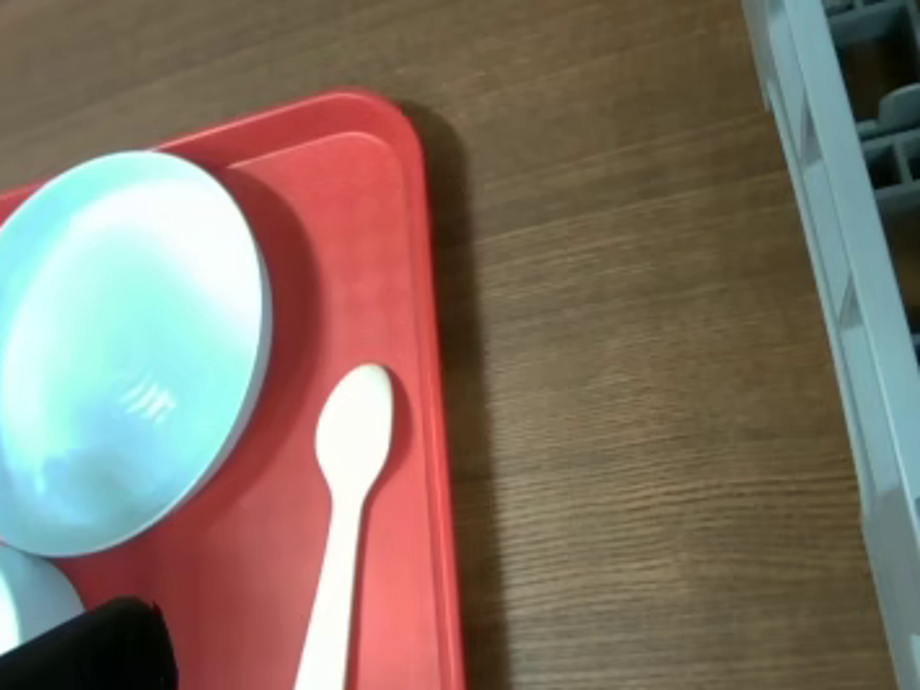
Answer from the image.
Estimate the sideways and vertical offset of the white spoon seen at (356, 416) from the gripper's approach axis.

It's 8.2 cm to the left and 9.8 cm down.

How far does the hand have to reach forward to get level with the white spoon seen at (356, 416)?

Something like 21.9 cm.

